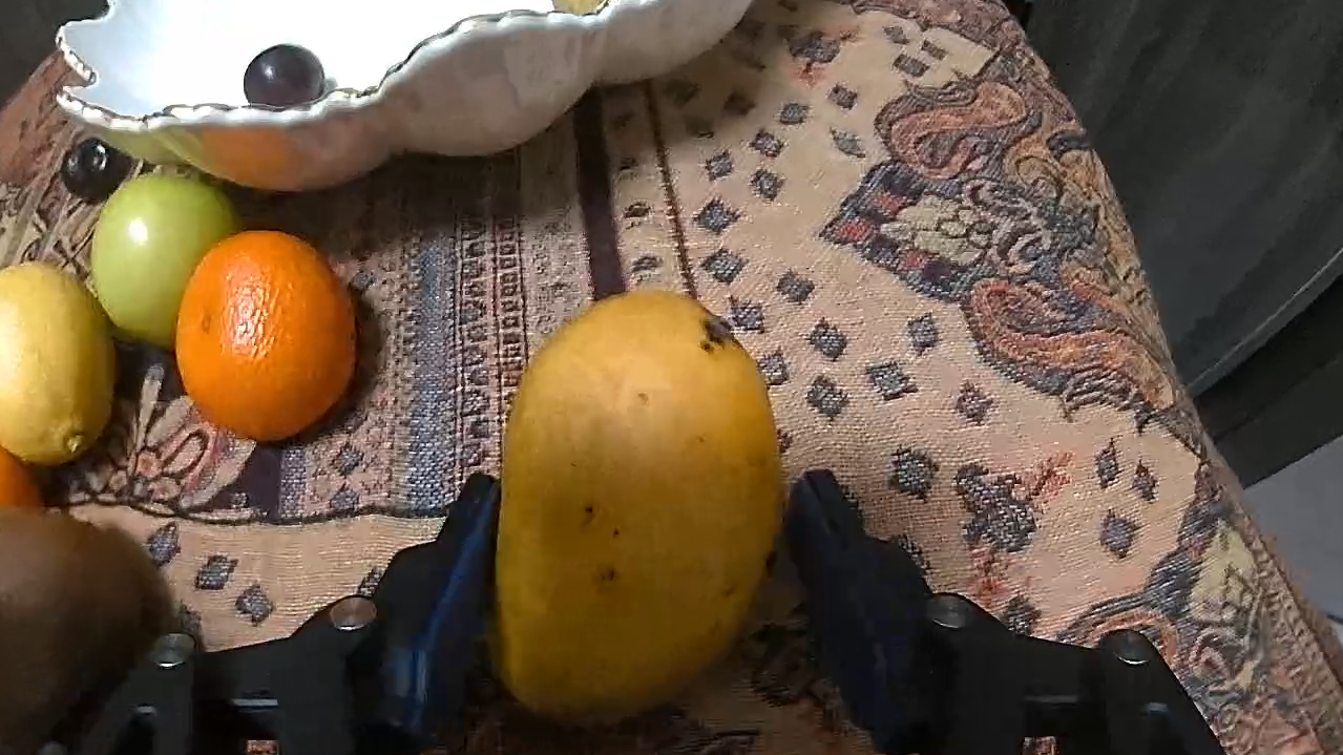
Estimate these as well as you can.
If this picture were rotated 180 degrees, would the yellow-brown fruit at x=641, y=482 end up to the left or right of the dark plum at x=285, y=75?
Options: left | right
left
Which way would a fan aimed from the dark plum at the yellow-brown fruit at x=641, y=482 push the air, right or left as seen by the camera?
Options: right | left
right
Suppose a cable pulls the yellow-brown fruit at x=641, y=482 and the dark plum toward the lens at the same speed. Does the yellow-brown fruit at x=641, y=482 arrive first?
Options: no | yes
yes
